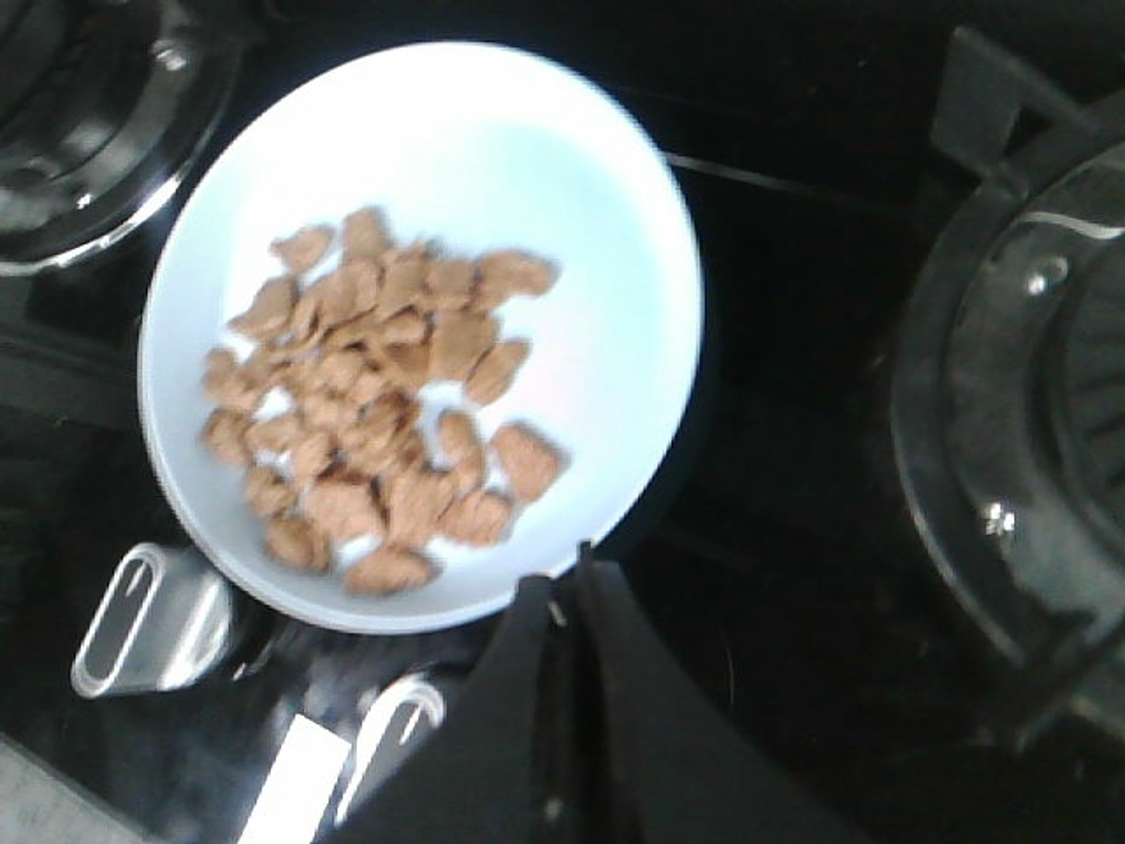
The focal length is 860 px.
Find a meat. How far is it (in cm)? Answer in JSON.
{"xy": [529, 461], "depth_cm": 25.8}
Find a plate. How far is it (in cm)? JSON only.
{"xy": [486, 148], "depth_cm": 28.4}
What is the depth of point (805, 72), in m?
0.265
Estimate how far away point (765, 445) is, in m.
0.247
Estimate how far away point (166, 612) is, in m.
0.255
